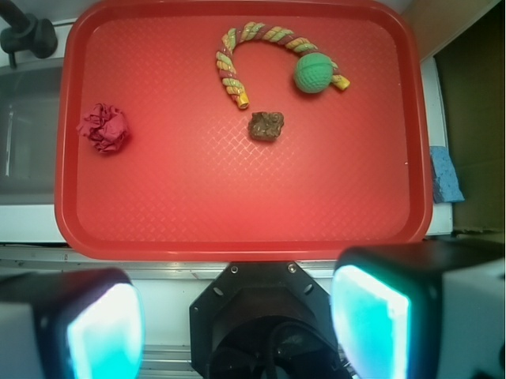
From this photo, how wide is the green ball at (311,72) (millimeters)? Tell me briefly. The green ball at (311,72) is approximately 40 mm in width.
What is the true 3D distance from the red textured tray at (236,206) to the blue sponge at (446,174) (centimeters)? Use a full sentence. The vector from the red textured tray at (236,206) to the blue sponge at (446,174) has a length of 24 cm.
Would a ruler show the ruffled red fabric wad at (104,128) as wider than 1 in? Yes.
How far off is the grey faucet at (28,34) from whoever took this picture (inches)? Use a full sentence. The grey faucet at (28,34) has a depth from the camera of 11 in.
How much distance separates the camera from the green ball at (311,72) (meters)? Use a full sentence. The camera sees the green ball at (311,72) at a depth of 0.27 m.
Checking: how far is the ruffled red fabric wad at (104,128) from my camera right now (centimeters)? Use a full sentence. Relative to the camera, the ruffled red fabric wad at (104,128) sits at a depth of 26 cm.
